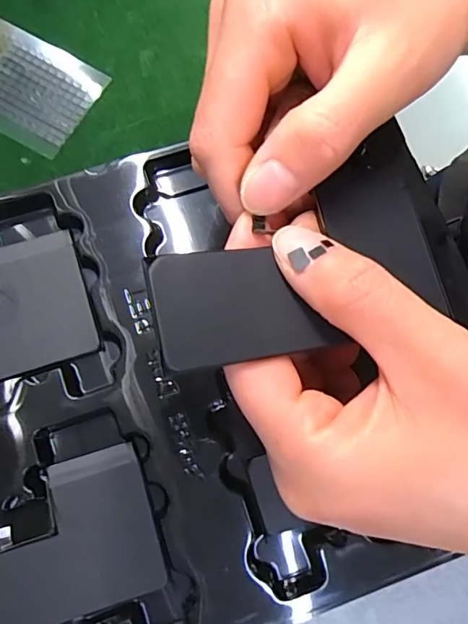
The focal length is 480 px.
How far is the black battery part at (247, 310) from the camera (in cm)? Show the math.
Edges: (164, 365), (344, 333)
Real span ~ 5.1 cm
Span in the image = sqrt((344 - 164)**2 + (365 - 333)**2) = 183 px
Distance from the camera = focal length * real span / span in the image = 480 * 5.1 / 183 = 13.4 cm
